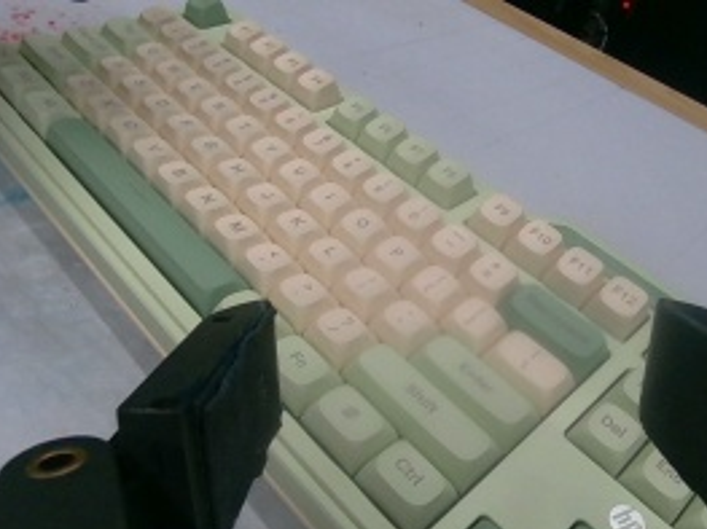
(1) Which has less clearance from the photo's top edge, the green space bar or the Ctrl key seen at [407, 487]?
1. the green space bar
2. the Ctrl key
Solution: 1.
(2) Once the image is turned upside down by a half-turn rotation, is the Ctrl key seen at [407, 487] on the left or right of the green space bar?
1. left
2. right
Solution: 1.
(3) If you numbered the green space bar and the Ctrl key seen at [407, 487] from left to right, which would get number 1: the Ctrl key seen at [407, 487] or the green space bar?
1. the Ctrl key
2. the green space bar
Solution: 2.
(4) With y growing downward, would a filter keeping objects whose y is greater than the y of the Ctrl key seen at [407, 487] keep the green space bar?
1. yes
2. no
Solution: 2.
